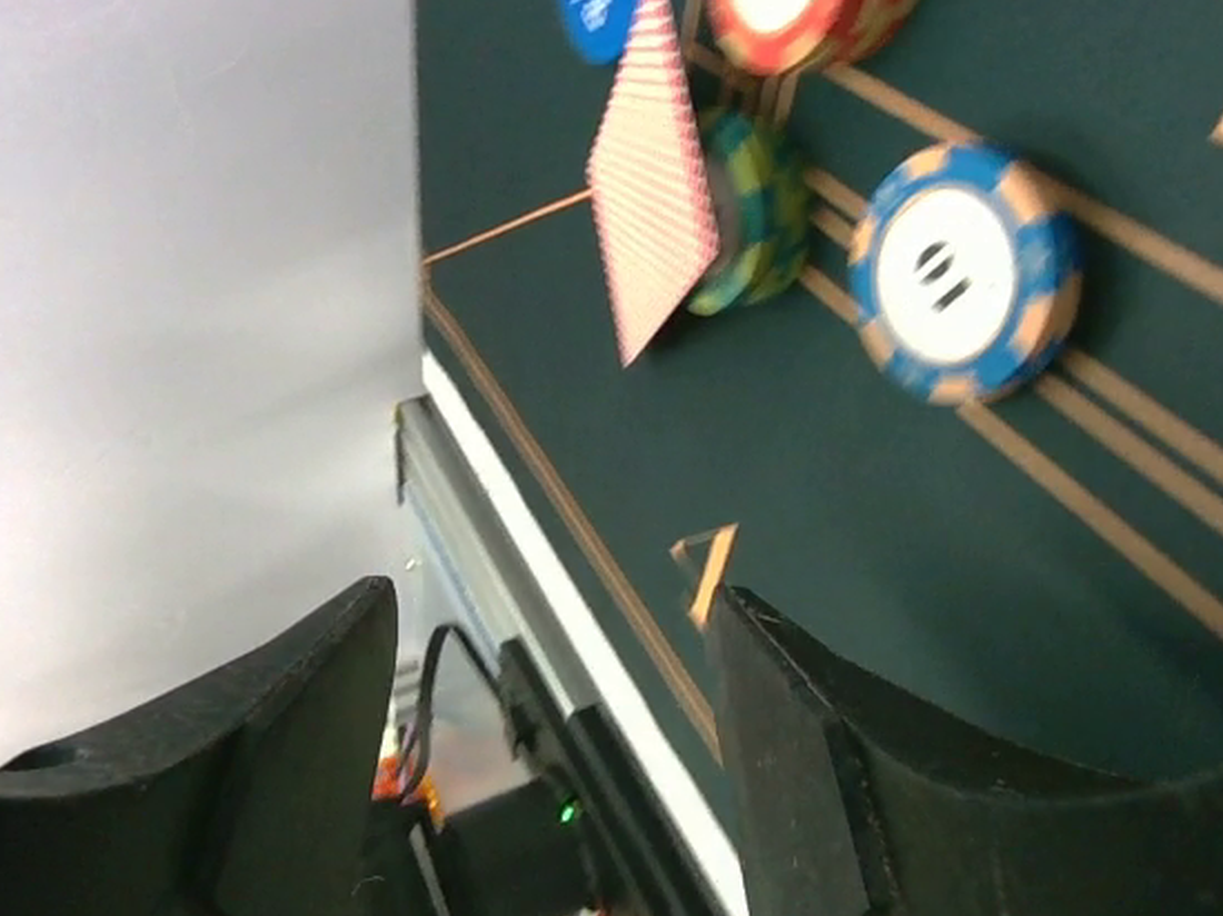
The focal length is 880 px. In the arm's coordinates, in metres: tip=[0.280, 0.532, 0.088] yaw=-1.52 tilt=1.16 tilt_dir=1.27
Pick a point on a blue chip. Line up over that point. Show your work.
Blue chip: pixel (966, 267)
Where the gripper would land: (906, 496)
Gap right in the picture ≈ 0.014 m
Gap up in the picture ≈ 0.053 m
Picture right, in the arm's axes = (cos(yaw), sin(yaw)) = (cos(-1.52), sin(-1.52)) = (0.051, -0.999)
Picture up, in the arm's axes = (-sin(yaw), cos(yaw)) = (0.999, 0.051)
Move = gap right × picture right + gap up × picture up = 0.014 × (0.051, -0.999) + 0.053 × (0.999, 0.051) = (0.054, -0.011) m
Goal = tip + move = (0.280, 0.532) + (0.054, -0.011) = (0.334, 0.521) m
Length of the move = √(0.054² + (-0.011)²) = 0.055 m
Lined up already (within 0.02 m)? 0.055 ≥ 0.02, so no
